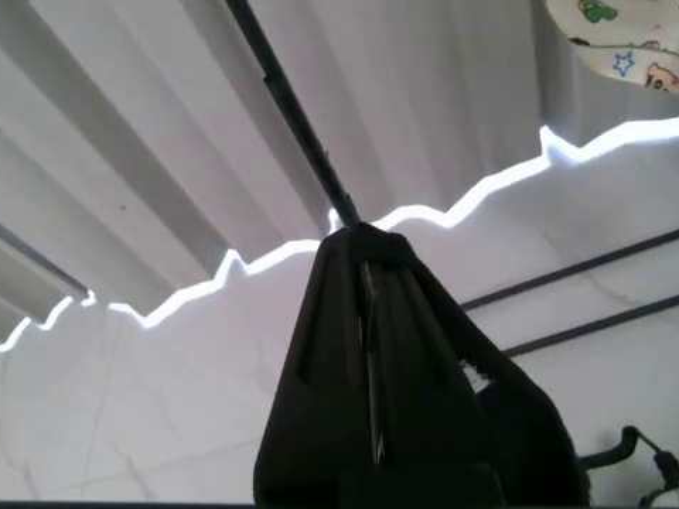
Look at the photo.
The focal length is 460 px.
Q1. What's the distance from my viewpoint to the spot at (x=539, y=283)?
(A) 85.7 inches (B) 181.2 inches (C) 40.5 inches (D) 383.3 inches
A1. (C)

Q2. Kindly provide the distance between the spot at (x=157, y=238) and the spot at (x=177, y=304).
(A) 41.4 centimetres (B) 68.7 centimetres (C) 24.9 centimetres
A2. (C)

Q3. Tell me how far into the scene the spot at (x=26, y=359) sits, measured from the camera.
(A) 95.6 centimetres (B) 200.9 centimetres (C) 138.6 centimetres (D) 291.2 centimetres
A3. (C)

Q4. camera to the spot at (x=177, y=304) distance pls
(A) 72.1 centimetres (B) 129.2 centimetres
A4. (B)

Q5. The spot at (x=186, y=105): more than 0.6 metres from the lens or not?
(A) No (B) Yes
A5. (B)

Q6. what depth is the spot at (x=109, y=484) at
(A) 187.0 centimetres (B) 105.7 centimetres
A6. (B)

